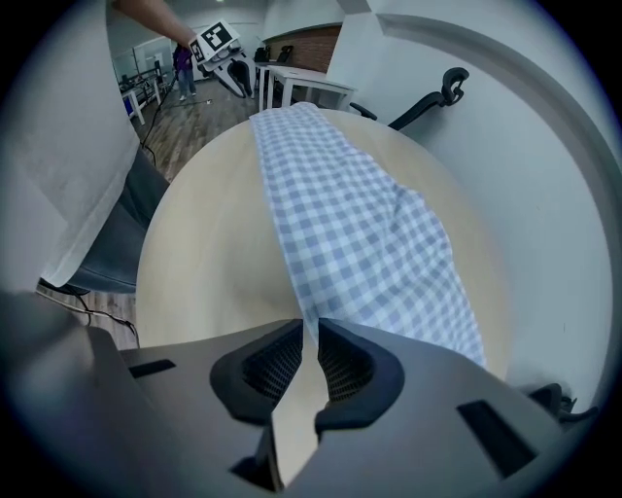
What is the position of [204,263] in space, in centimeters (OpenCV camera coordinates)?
(-10.1, 1.7, 12.7)

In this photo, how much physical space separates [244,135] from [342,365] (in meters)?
0.341

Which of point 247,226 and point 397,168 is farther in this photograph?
point 397,168

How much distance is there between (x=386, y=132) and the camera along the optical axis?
393 millimetres

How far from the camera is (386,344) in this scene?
0.202ft

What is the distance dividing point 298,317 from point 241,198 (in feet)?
0.478

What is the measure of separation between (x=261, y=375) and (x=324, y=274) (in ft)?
0.324

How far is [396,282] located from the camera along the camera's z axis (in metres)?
0.147

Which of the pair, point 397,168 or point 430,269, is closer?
point 430,269

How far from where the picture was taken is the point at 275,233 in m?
0.154

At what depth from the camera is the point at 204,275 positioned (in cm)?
12.2

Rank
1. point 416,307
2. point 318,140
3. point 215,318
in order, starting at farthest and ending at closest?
point 318,140, point 416,307, point 215,318

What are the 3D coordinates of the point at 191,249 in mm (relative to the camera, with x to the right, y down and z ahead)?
(-119, 4, 129)

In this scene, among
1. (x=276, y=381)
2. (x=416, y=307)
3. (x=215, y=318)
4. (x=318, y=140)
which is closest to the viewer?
(x=276, y=381)

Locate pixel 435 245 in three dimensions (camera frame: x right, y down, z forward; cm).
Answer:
(17.7, 0.0, 16.7)

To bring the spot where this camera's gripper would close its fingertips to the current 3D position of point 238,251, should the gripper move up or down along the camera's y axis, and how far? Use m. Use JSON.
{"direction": "up", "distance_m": 0.047}

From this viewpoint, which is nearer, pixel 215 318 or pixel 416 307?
pixel 215 318

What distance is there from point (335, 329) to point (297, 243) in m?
0.091

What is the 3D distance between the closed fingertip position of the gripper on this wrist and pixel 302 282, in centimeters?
3.6

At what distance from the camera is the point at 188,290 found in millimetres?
113

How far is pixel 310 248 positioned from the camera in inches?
5.94

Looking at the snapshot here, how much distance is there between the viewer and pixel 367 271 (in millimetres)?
145

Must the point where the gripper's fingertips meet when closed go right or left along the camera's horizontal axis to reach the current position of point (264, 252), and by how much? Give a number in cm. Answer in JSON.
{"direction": "left", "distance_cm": 3.6}

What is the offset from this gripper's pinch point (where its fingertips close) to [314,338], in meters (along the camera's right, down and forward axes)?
(0.013, 0.031, 0.013)

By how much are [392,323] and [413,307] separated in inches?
1.32

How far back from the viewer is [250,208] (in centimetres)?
16.1

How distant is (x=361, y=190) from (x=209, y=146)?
26.0cm
